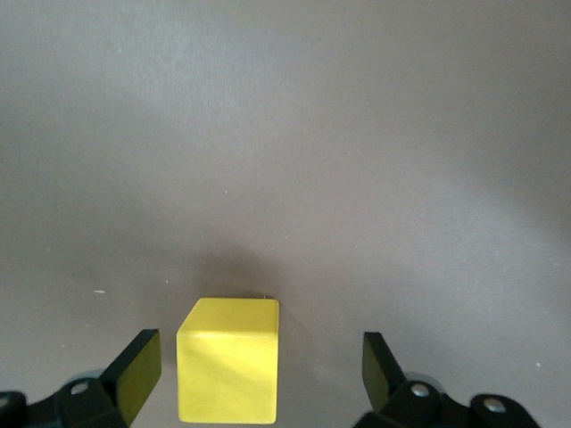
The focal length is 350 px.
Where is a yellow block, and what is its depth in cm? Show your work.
Location: (227, 360)
Edges: (177, 361), (277, 361)
Size in the image = 277 − 177 = 100 px
Physical size ≈ 4.8 cm
Depth = focal length × physical size / size in the image = 350 × 4.8 / 100 = 16.8 cm
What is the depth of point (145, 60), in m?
0.20
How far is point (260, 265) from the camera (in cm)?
20.9
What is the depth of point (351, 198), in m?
0.21
